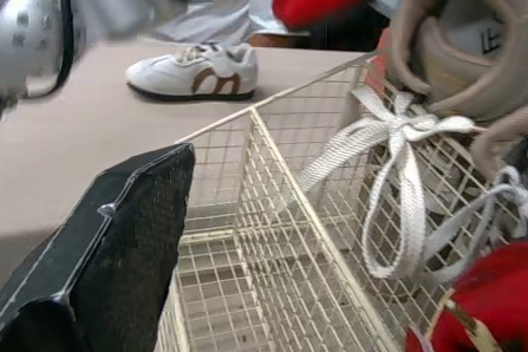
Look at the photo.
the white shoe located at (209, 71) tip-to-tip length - 14.8 cm
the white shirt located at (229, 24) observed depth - 92.5 cm
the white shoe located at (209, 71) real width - 6.4 cm
